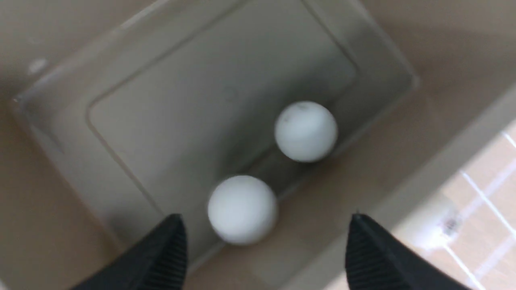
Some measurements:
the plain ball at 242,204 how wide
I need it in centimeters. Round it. 4 cm
